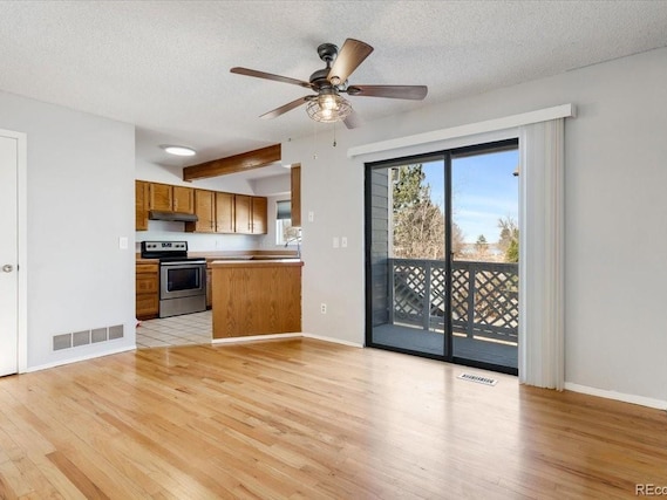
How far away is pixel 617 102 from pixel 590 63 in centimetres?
34

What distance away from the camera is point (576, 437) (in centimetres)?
216

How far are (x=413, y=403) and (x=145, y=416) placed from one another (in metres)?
1.76

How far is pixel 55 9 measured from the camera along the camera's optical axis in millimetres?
2124

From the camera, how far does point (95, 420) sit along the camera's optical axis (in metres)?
2.41

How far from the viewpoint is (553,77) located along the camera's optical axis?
2935mm

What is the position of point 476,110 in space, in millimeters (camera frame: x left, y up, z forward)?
(-1247, 1216, 3342)

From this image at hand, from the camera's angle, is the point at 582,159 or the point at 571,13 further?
the point at 582,159

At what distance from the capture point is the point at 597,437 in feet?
7.08

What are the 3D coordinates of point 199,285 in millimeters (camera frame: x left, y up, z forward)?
(2203, -580, 6376)

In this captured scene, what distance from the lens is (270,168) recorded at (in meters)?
6.50

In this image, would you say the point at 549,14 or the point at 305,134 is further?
the point at 305,134

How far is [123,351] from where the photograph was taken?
4.00 m

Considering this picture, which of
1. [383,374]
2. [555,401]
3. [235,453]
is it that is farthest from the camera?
[383,374]

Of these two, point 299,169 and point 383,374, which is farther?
point 299,169

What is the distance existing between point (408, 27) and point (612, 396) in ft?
9.30

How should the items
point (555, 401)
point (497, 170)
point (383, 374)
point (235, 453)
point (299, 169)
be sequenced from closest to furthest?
1. point (235, 453)
2. point (555, 401)
3. point (383, 374)
4. point (497, 170)
5. point (299, 169)

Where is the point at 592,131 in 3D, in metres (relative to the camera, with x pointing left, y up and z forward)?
(-1.88, 0.86, 2.77)

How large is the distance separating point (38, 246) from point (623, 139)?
15.7ft

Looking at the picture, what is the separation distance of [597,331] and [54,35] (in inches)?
162

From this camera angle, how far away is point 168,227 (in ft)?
21.7

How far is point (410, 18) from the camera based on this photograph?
2.18 meters

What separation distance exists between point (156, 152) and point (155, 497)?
4882 mm
